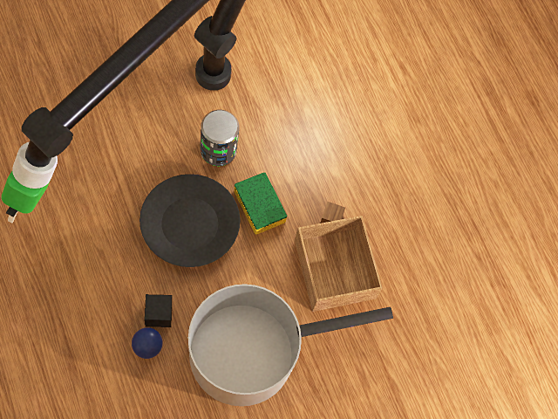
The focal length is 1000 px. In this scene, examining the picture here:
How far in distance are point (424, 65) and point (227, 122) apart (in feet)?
1.588

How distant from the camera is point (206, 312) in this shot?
185.3cm

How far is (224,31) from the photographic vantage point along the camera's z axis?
1.922 metres

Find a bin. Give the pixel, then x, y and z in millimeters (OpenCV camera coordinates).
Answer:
[337, 263], at (115, 105, 1957)

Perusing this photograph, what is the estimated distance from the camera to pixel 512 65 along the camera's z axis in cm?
216.9

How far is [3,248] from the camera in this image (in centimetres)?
191.1

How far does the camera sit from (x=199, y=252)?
6.346ft

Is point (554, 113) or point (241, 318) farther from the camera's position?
point (554, 113)

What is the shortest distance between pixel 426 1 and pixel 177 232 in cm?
77.3

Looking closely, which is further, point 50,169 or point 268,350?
point 268,350

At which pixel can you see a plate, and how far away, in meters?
(189, 220), 1.962 meters

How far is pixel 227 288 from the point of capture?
1.800 meters

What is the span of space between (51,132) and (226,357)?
0.544 meters

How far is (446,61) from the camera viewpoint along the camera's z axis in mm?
2158

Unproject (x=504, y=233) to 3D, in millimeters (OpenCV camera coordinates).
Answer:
(453, 48, 2016)

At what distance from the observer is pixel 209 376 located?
72.77 inches

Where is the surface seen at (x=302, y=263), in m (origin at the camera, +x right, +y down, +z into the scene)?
(0.046, 0.103, 1.925)

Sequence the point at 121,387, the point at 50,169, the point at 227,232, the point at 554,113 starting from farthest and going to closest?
the point at 554,113
the point at 227,232
the point at 121,387
the point at 50,169

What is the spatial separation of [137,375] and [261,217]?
382 millimetres
